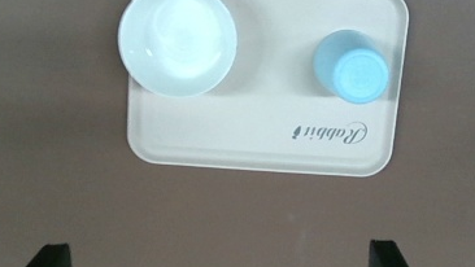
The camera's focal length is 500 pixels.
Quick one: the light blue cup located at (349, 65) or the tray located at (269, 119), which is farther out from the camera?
My answer is the tray.
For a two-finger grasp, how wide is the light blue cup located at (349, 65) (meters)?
Best guess: 0.063 meters.
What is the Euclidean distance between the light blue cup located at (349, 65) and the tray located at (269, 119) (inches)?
I'd say 5.3 inches.
